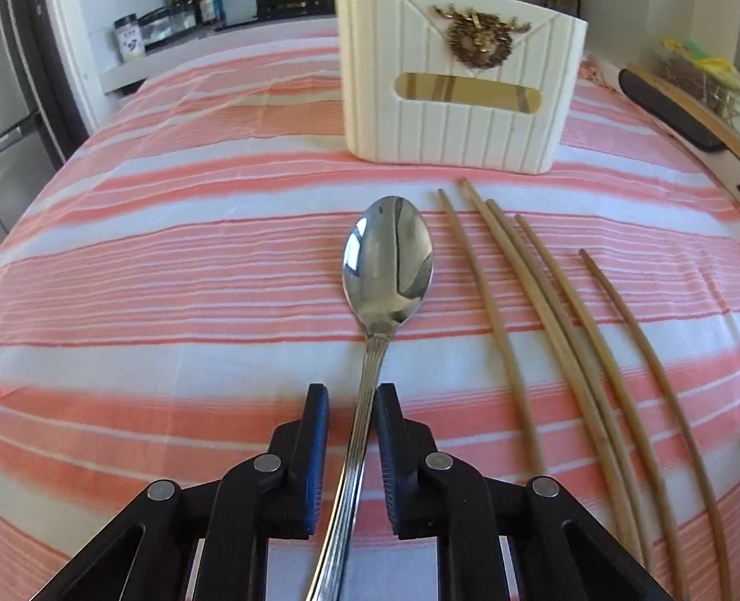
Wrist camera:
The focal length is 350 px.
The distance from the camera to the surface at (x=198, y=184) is 0.212 meters.
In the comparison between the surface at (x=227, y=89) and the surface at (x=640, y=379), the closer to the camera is the surface at (x=640, y=379).
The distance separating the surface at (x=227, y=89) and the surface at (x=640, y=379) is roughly 0.477 meters.
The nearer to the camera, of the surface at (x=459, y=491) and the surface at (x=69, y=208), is the surface at (x=459, y=491).
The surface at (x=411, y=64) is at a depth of 0.168 meters.
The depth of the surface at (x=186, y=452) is 0.108 meters.
